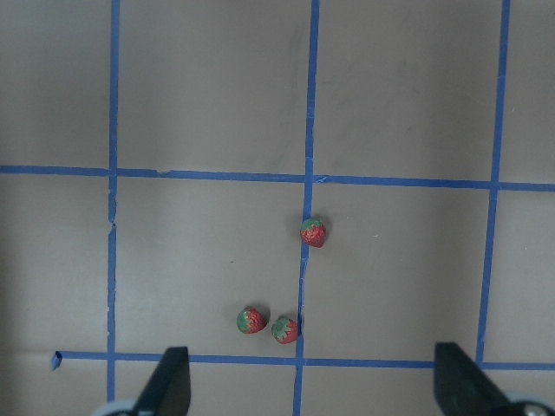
[request] What's the approach distance from the fingertips to the strawberry at (313, 230), in centimetres?
[reply] Along the gripper's pointing direction, the strawberry at (313, 230) lies ahead of the fingertips by 32.2cm.
[request] The strawberry at (313, 230), left or right of the fingertips, and how much, in centimetres?
[reply] I need to move sideways to line up with the strawberry at (313, 230), and the move is 2.6cm right.
